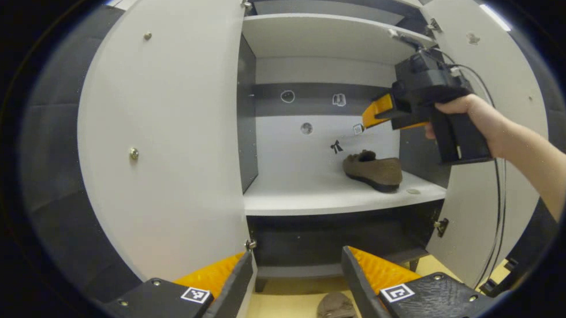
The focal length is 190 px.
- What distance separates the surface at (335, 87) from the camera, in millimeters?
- Around 545 mm
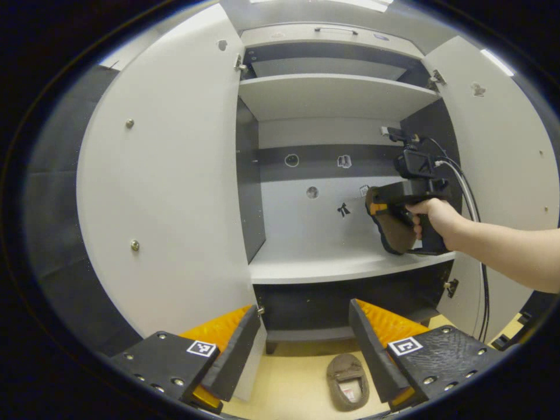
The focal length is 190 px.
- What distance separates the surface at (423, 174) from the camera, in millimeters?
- Around 236 mm
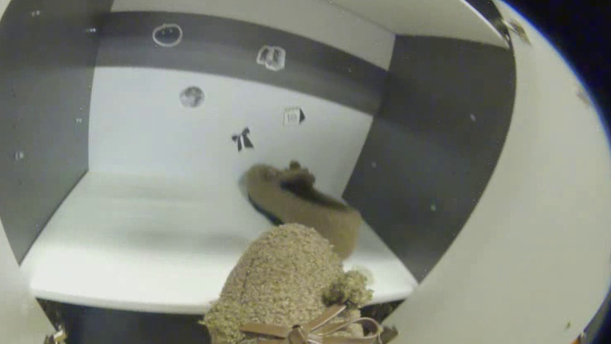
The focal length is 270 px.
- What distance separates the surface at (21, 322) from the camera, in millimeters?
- Around 87 mm
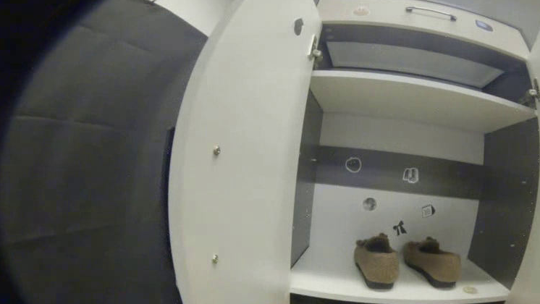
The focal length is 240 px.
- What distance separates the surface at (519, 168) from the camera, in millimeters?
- Around 302 mm
